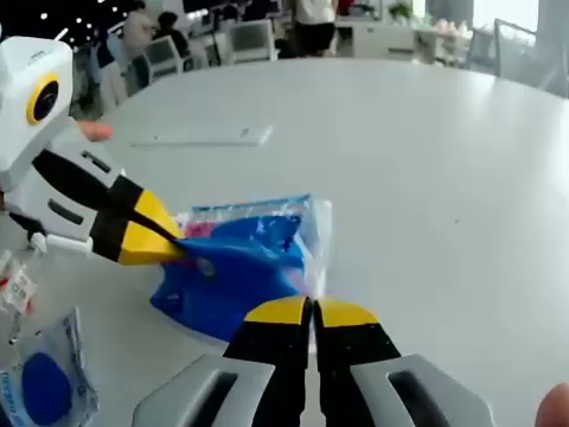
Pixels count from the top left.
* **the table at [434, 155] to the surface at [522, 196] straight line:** 13.4 cm
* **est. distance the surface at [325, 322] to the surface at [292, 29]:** 270.3 cm
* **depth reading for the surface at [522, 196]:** 20.2 cm
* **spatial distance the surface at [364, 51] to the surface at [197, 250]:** 293.3 cm
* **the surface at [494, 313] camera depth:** 13.3 cm
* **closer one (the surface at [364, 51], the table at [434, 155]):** The table at [434, 155]
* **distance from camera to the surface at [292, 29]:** 203.2 cm
